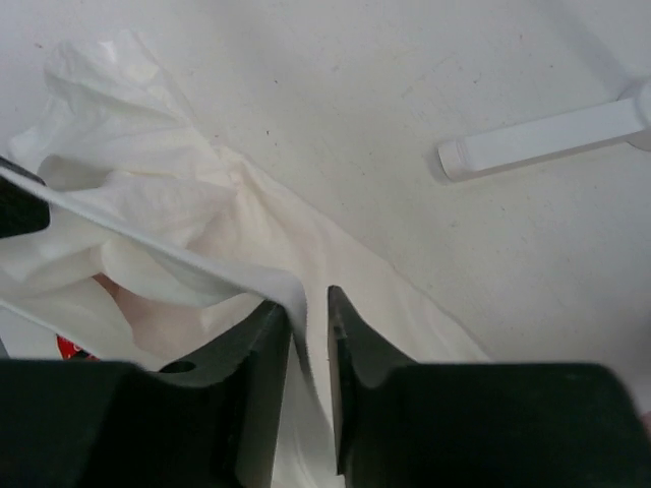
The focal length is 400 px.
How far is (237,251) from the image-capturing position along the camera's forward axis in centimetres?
31.7

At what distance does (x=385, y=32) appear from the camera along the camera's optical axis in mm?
347

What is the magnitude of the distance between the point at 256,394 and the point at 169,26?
381mm

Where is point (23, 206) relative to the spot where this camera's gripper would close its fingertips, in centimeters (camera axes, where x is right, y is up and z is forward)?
(-9.4, 3.1, -1.8)

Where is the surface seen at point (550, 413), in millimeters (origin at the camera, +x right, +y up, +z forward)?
(18, -13, 32)

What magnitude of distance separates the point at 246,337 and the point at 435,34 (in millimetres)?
348

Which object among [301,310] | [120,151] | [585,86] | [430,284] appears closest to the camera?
[301,310]

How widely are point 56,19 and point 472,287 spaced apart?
1.418ft

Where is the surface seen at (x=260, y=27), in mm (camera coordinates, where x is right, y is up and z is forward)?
(-58, 197, 351)

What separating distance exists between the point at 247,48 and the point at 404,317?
0.873 feet

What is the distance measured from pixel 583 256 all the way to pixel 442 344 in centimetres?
13.2

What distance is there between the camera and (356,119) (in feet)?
1.10

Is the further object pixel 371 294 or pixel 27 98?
pixel 27 98

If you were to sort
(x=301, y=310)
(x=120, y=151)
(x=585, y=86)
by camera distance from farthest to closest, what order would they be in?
1. (x=585, y=86)
2. (x=120, y=151)
3. (x=301, y=310)

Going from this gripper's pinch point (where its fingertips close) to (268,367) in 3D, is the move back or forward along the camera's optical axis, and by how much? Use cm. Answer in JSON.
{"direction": "back", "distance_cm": 6.4}

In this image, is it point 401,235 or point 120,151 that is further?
point 401,235

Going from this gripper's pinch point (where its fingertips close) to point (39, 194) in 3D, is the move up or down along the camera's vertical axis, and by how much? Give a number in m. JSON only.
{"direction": "up", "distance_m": 0.035}

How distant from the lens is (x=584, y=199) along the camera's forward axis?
318mm

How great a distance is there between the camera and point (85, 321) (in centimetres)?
17.6

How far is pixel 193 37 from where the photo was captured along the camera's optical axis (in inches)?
13.81

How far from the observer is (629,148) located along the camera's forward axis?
32.4cm

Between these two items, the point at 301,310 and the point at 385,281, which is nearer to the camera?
the point at 301,310

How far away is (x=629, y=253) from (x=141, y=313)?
384 millimetres

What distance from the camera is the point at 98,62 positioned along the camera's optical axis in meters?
0.34

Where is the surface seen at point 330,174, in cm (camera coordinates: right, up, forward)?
(0.4, 6.2, 32.7)

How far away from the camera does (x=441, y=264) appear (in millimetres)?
312

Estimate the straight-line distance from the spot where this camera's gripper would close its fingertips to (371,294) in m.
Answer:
0.17
